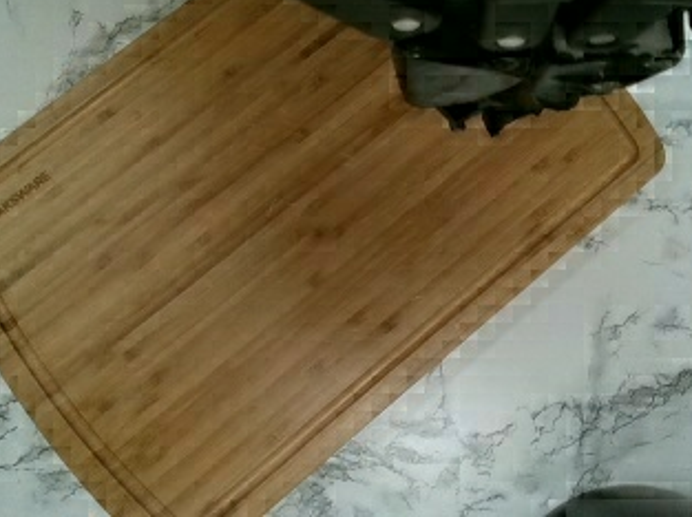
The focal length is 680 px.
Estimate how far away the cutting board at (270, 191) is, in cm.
45.6
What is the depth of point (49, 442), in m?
0.416
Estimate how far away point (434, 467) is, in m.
0.418
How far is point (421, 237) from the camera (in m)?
0.431
